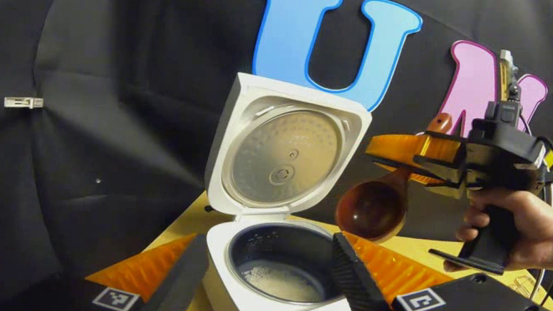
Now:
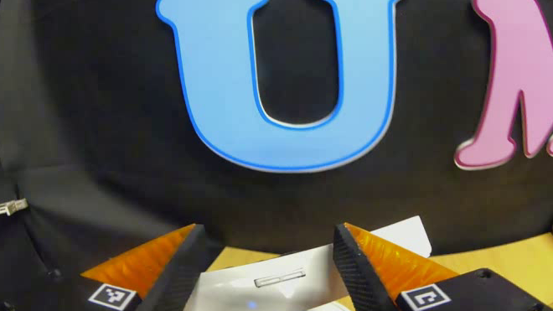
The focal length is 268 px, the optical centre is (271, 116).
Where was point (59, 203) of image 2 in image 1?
[74, 110]
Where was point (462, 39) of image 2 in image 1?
[438, 67]
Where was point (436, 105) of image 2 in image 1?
[409, 101]
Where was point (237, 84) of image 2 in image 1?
[295, 51]
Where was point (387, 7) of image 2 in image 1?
[401, 36]
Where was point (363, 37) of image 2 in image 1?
[381, 47]
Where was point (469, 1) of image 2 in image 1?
[450, 46]
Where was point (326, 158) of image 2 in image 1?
hidden
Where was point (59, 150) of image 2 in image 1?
[101, 63]
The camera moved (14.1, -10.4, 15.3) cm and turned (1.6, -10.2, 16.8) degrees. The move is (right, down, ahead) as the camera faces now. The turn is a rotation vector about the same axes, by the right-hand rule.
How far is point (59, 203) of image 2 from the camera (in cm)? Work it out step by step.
Match in image 1: (74, 110)
Lens distortion: too large to triangulate
Estimated depth ≈ 45.3 cm
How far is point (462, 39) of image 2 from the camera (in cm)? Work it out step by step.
Match in image 1: (438, 67)
Lens distortion: too large to triangulate
Estimated depth ≈ 27.1 cm
